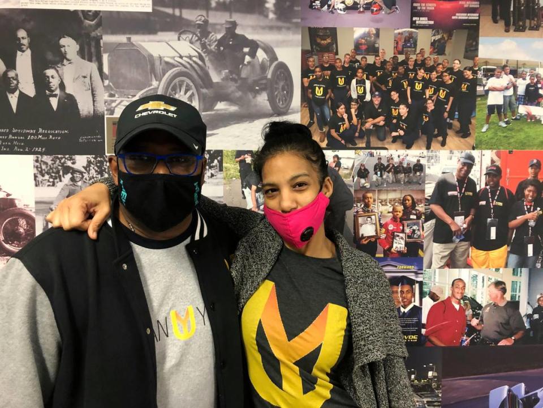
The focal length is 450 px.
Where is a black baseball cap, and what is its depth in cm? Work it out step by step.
Position in the image: (161, 120)
Endpoints: (119, 117), (206, 127)
Span in pixels = √((206 − 119)² + (127 − 117)²) = 88 px
Physical span ≈ 15.7 cm
Depth = focal length × physical span / span in pixels = 450 × 15.7 / 88 = 80.3 cm
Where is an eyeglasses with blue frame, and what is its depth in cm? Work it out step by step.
Position in the image: (153, 160)
Endpoints: (117, 156), (198, 163)
Span in pixels = √((198 − 117)² + (163 − 156)²) = 81 px
Physical span ≈ 14.8 cm
Depth = focal length × physical span / span in pixels = 450 × 14.8 / 81 = 82.2 cm
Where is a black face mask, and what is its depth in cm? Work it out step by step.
Position in the image: (159, 198)
Endpoints: (118, 194), (198, 200)
Span in pixels = √((198 − 118)² + (200 − 194)²) = 80 px
Physical span ≈ 14.5 cm
Depth = focal length × physical span / span in pixels = 450 × 14.5 / 80 = 81.6 cm
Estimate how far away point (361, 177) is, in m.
1.21
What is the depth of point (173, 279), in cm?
84.9
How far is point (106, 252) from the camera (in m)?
0.81
